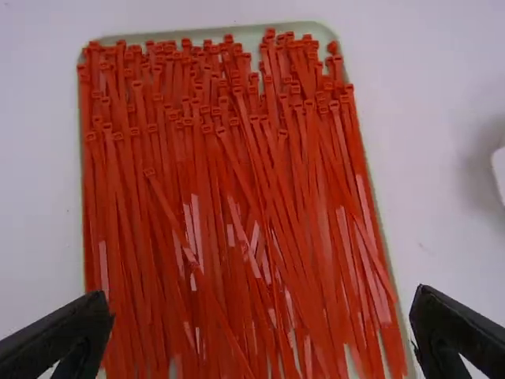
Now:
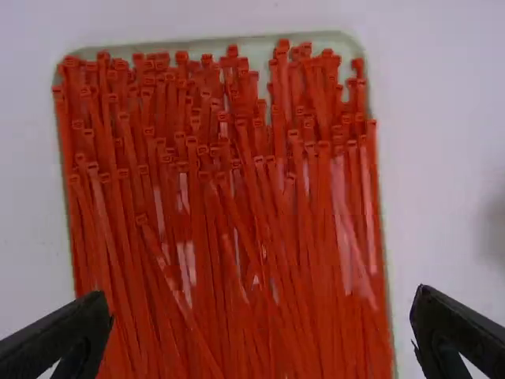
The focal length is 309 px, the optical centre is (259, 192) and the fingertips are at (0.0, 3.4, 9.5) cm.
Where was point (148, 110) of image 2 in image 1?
[157, 81]
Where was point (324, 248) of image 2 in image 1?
[318, 193]
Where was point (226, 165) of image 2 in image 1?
[225, 122]
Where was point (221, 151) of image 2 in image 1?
[221, 111]
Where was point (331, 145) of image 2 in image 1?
[316, 106]
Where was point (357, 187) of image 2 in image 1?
[342, 138]
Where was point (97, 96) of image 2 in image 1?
[114, 72]
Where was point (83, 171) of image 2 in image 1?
[99, 131]
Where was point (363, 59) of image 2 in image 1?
[337, 42]
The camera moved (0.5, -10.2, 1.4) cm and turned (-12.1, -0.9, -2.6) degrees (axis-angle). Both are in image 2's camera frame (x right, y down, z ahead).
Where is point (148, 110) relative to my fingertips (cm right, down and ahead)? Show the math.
Match in image 1: (157, 81)
Lens distortion: small
Corrected for the turn = (157, 81) rotated by (12.1, 0.9, 2.6) degrees = (159, -4)
Shift in y = -4 − 110 = -114 px
Pixels from centre = -4 − 192 = -196 px
Depth = (focal length × move down − pixels from centre × move ahead) / shift = (309 × (-10.2) − (-196) × 1.4) / (-114) = (-3151.8 − (-274.4)) / (-114) = -2877.4 / (-114) = 25.2 cm
Right of the camera = (x − centre x) × depth / focal length = (148 − 259) × 25.2 / 309 = -9.1 cm
Down from the camera = (y − centre y) × depth / focal length = (110 − 192) × 25.2 / 309 = -6.7 cm
Offset = (right, down, depth) − fingertips = (-9.1, -6.7, 25.2) − (0.0, 3.4, 9.5) = (-9.1, -10.1, 15.7) cm
Between the fingers? no
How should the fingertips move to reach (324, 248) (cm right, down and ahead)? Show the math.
Match in image 1: (318, 193)
Lens distortion: small
Corrected for the turn = (318, 193) rotated by (12.1, 0.9, 2.6) degrees = (326, 130)
Shift in y = 130 − 248 = -118 px
Pixels from centre = 130 − 192 = -62 px
Depth = (focal length × move down − pixels from centre × move ahead) / shift = (309 × (-10.2) − (-62) × 1.4) / (-118) = (-3151.8 − (-86.8)) / (-118) = -3065 / (-118) = 26.0 cm
Right of the camera = (x − centre x) × depth / focal length = (324 − 259) × 26.0 / 309 = 5.5 cm
Down from the camera = (y − centre y) × depth / focal length = (248 − 192) × 26.0 / 309 = 4.7 cm
Offset = (right, down, depth) − fingertips = (5.5, 4.7, 26.0) − (0.0, 3.4, 9.5) = (5.5, 1.3, 16.5) cm
Between the fingers? no
